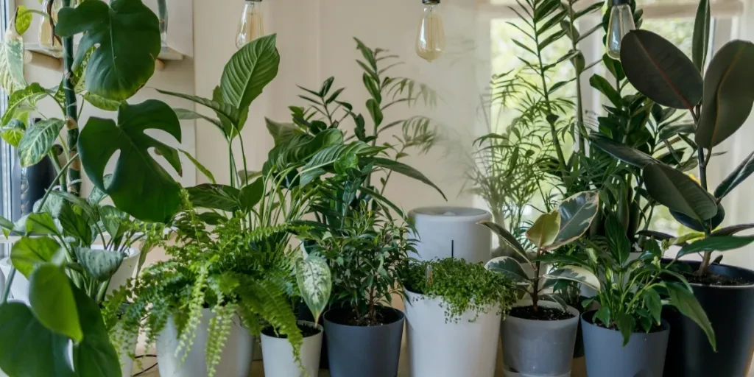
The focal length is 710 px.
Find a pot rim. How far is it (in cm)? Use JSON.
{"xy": [592, 312], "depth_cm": 141.7}
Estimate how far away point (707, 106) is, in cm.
128.0
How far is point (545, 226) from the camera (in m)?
1.333
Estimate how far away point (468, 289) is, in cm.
130.1
